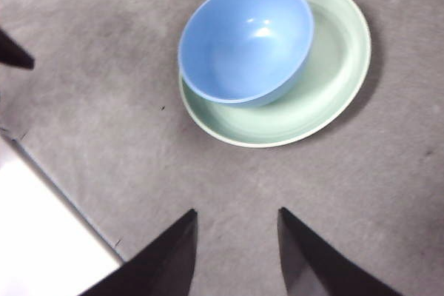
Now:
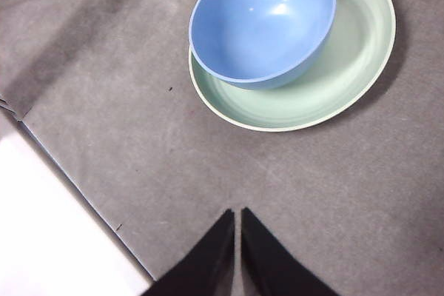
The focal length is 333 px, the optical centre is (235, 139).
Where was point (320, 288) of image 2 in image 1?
on the gripper
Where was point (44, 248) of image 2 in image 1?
[45, 267]
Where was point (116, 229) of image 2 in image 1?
[115, 245]
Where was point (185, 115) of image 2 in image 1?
[178, 133]
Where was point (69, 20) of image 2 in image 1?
[63, 44]
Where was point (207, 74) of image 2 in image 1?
[198, 93]
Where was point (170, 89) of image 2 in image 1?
[163, 108]
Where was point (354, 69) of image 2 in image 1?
[335, 85]
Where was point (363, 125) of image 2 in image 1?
[346, 138]
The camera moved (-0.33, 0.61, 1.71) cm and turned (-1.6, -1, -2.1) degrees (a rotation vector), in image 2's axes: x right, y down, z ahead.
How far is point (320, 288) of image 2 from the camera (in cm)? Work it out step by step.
In image 1: it moves with the camera, so can't triangulate
Estimated depth ≈ 7.3 cm
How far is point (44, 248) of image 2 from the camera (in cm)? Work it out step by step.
In image 1: (45, 267)
Lens distortion: small
With the camera's turn undone = (45, 267) rotated by (1.6, 1, 2.1) degrees = (50, 248)
Shift in x = 50 - 44 = 6 px, too small to triangulate
Estimated depth ≈ 35.5 cm
